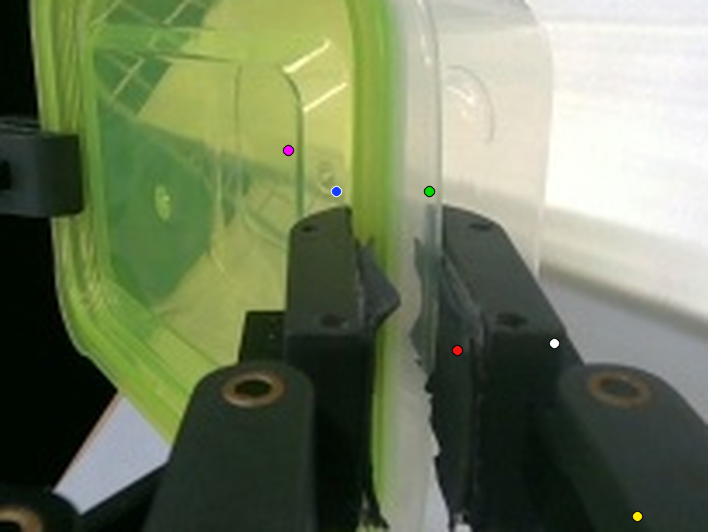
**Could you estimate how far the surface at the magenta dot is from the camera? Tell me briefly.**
I'd estimate 6.7 inches.

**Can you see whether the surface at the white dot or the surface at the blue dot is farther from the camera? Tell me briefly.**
That would be the surface at the blue dot.

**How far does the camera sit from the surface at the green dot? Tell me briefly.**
3.8 inches, roughly.

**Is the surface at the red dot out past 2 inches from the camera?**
Yes.

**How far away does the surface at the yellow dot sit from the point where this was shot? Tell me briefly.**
Looks like 2.2 inches.

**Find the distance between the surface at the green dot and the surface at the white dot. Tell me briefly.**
1.1 inches

